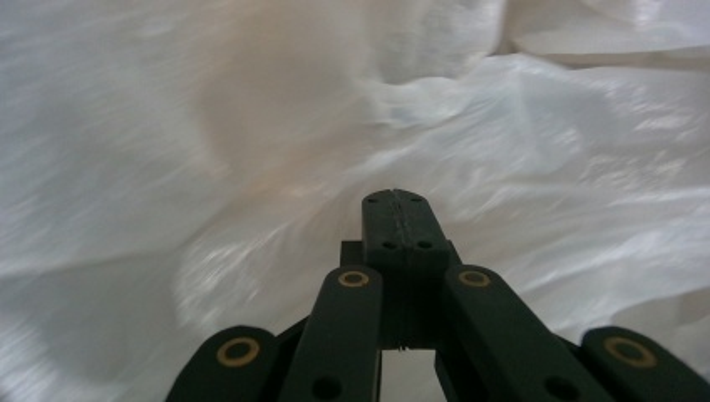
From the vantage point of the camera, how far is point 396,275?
0.088 m
